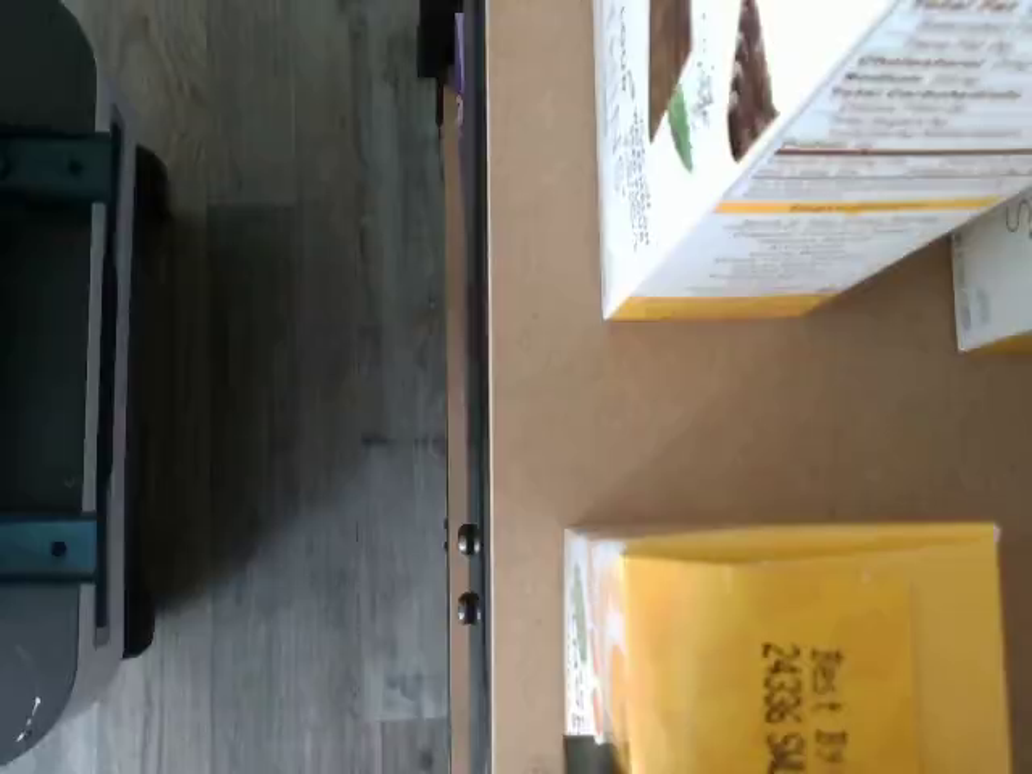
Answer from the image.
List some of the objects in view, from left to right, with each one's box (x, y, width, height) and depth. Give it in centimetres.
gray plastic cart: [0, 0, 164, 766], 60.8 cm
white cardboard box: [593, 0, 439, 319], 13.5 cm

